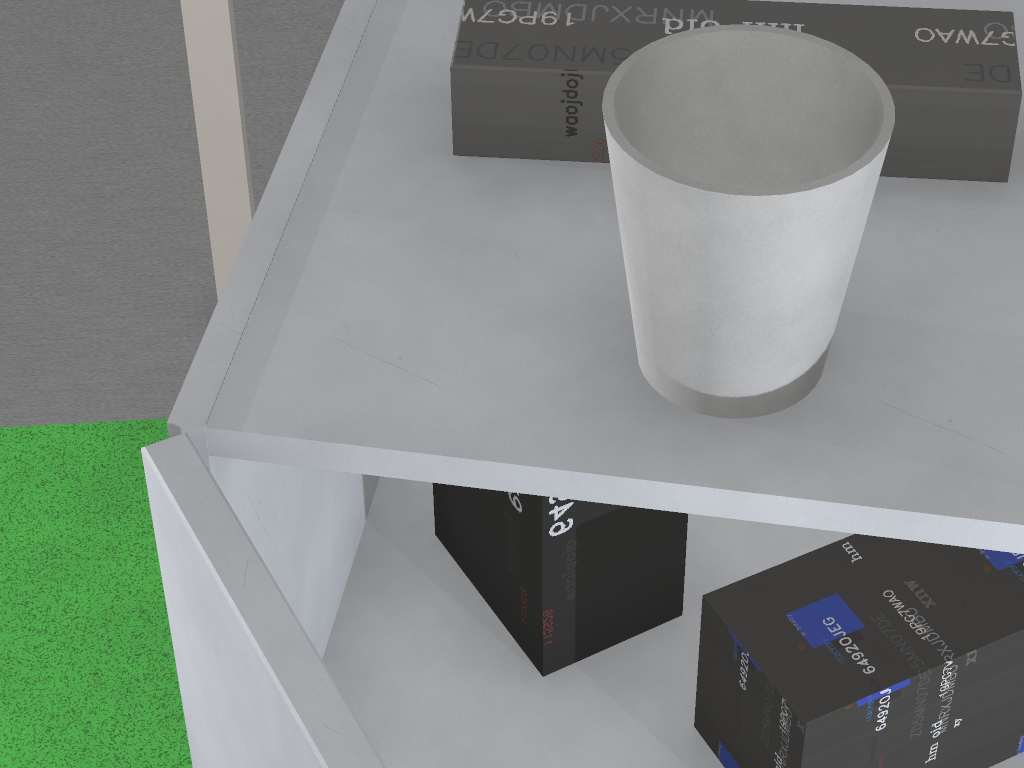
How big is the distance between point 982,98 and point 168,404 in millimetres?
1947

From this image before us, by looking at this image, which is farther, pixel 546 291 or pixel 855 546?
pixel 855 546

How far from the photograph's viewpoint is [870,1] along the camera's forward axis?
0.832 m

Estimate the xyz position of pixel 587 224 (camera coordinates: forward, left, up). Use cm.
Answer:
(74.0, -2.4, 5.0)

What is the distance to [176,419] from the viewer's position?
26.57 inches

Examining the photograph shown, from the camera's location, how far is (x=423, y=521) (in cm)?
92.2

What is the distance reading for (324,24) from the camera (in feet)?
10.353

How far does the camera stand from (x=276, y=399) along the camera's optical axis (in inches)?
26.82

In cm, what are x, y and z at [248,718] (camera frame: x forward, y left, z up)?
(65.1, 7.3, -9.3)

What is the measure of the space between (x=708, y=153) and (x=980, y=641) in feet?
0.676

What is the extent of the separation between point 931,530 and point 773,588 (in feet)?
0.507

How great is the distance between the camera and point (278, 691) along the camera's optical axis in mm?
602

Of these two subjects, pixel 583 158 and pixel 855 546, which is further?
pixel 855 546

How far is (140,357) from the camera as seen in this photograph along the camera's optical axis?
266.1cm

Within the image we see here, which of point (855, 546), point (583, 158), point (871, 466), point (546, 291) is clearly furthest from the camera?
point (855, 546)

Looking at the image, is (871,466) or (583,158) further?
(583,158)

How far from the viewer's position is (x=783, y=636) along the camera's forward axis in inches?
30.78

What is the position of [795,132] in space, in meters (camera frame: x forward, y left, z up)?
(0.673, -0.081, 0.072)

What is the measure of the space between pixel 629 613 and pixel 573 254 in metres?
0.186

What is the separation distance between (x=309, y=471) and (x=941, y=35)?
25.9 centimetres

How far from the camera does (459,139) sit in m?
0.762

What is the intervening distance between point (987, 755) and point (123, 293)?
203.4 centimetres

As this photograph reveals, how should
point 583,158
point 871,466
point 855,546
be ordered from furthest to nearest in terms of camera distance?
1. point 855,546
2. point 583,158
3. point 871,466
